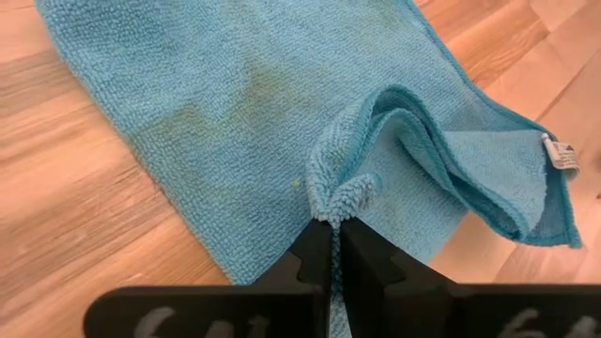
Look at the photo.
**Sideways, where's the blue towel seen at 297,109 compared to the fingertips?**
left by 0.5 inches

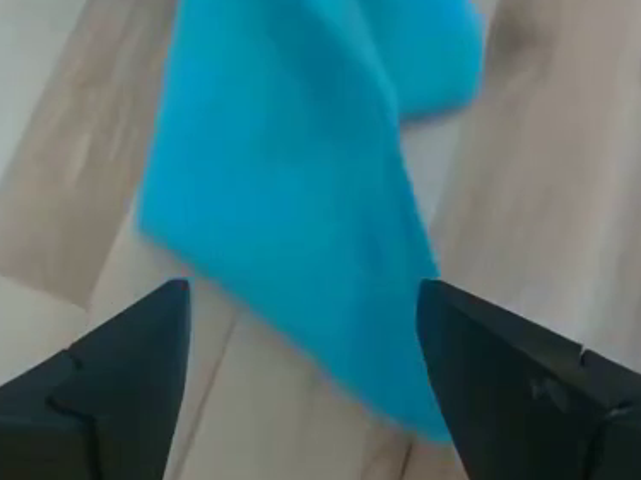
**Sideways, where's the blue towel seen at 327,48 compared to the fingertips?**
right by 0.5 inches

